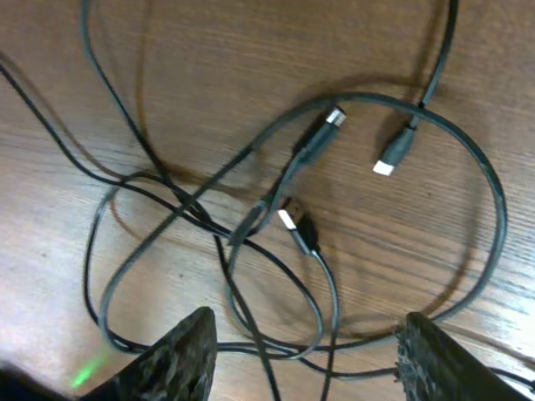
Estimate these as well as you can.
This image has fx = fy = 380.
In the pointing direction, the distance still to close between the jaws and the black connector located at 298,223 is 4.1 in.
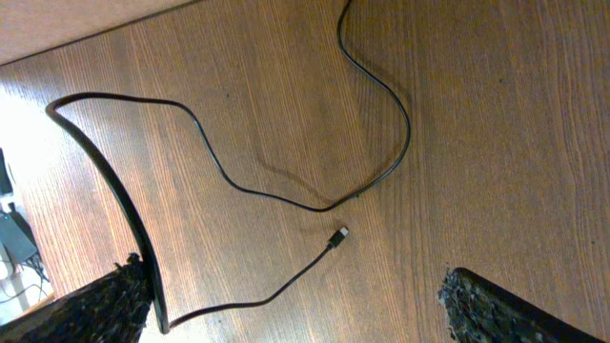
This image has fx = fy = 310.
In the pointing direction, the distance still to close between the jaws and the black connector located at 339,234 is 7.1 in.
